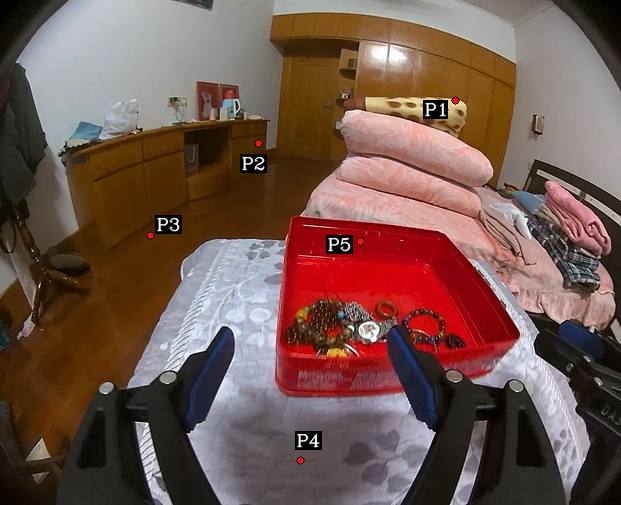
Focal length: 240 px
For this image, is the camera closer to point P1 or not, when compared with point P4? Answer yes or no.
No.
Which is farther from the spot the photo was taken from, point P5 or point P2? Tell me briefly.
Point P2 is deeper.
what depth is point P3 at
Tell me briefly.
I'd estimate 1271 mm.
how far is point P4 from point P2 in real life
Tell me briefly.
Around 2749 mm, point to point.
